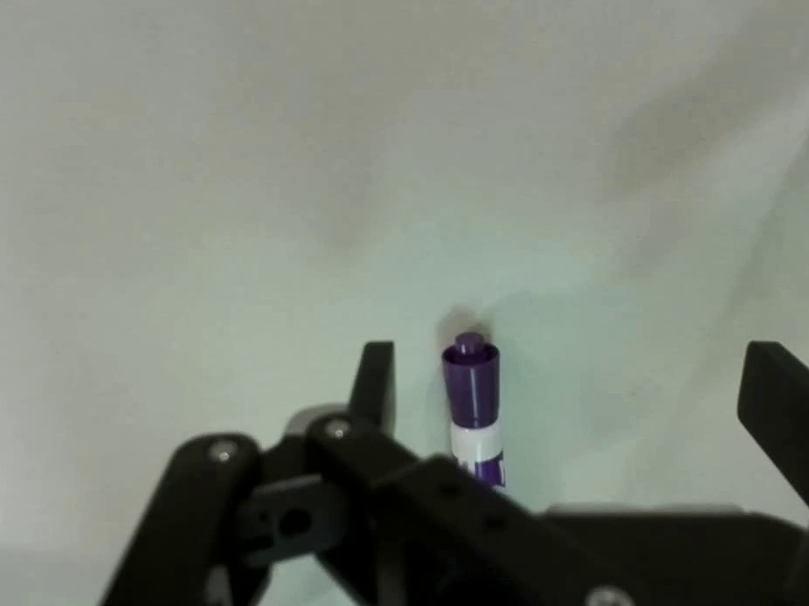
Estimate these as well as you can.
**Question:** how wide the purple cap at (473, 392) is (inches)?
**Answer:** About 0.7 inches across.

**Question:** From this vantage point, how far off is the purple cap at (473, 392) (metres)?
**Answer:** Roughly 0.199 metres from the viewpoint.

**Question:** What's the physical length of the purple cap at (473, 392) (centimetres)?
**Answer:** 3.0 centimetres end to end.

